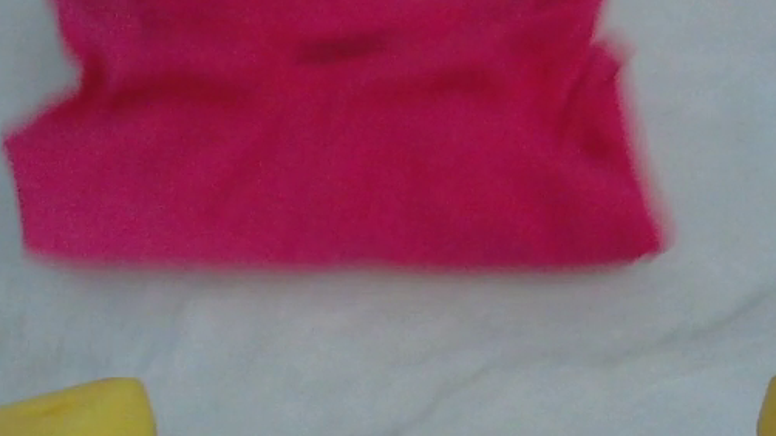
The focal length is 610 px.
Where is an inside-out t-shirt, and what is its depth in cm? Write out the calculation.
Position in the image: (337, 126)
Edge pixels: (30, 121), (625, 102)
Apparent size = sqrt((625 - 30)^2 + (121 - 102)^2) = 595 px
Actual size ≈ 26.0 cm
Depth = focal length * actual size / apparent size = 610 * 26.0 / 595 = 26.7 cm
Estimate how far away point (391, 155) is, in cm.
25.2
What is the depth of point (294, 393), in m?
0.248
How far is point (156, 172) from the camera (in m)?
0.234
